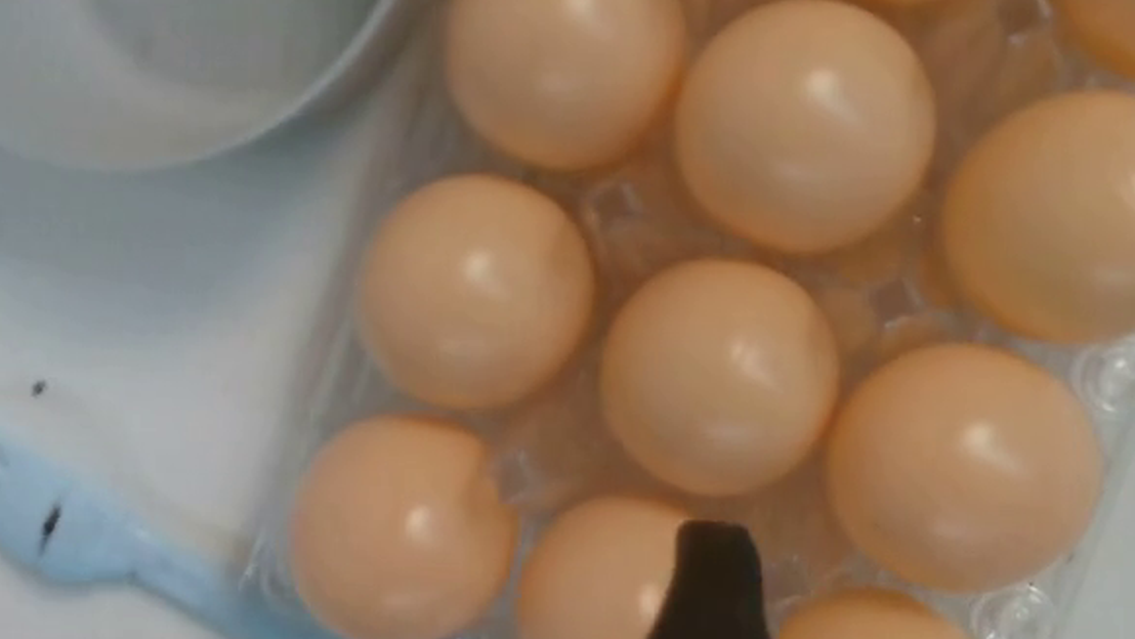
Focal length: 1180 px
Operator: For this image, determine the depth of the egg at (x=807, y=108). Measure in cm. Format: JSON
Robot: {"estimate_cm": 20.2}
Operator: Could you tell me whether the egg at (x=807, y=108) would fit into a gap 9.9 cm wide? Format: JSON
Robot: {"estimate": true}
